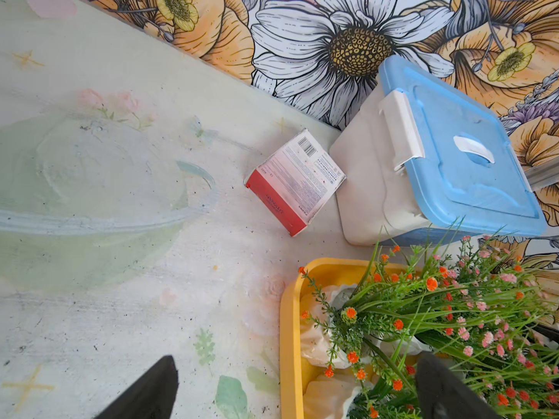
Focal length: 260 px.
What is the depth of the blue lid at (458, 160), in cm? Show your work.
Physical span: about 24.8 cm
Edges: (414, 64), (491, 232)
Apparent span = sqrt((491 - 414)^2 + (232 - 64)^2) = 185 px
Distance from the camera = focal length * physical span / apparent span = 260 * 24.8 / 185 = 34.9 cm
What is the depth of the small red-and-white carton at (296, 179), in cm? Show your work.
Physical span: about 10.1 cm
Edges: (273, 154), (321, 207)
Apparent span = sqrt((321 - 273)^2 + (207 - 154)^2) = 72 px
Distance from the camera = focal length * physical span / apparent span = 260 * 10.1 / 72 = 36.5 cm
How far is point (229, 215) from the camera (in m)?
0.355
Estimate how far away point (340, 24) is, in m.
0.398
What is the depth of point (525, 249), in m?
0.662
